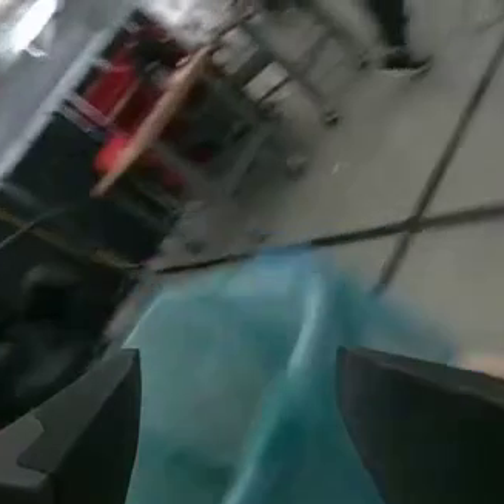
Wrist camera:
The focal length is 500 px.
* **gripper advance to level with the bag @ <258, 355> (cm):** 17.7
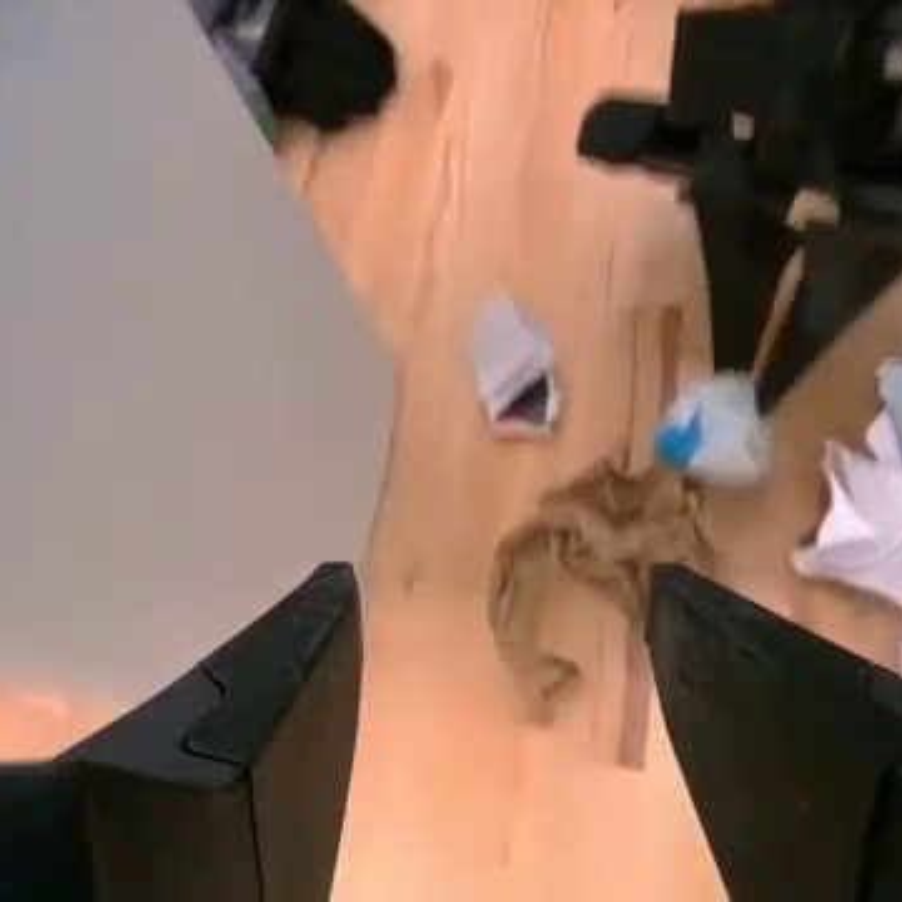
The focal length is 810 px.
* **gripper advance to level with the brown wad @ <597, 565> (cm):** 19.0
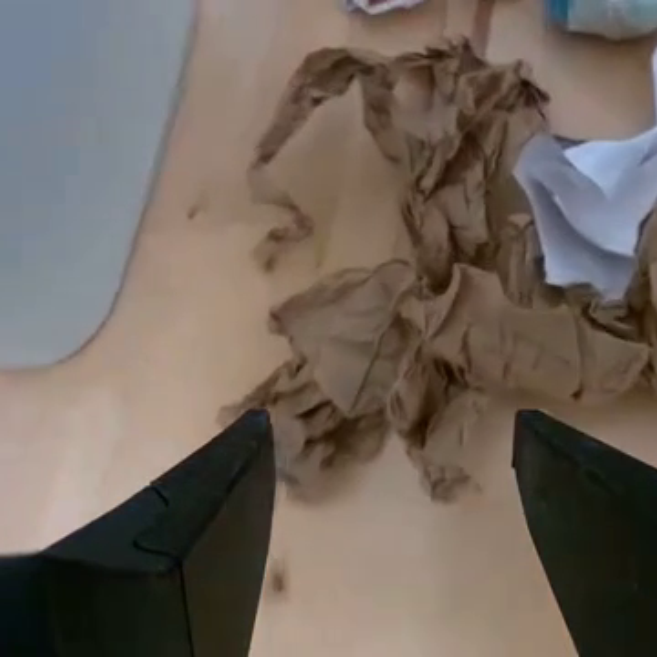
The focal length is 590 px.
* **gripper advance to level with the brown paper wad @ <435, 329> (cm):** 5.0
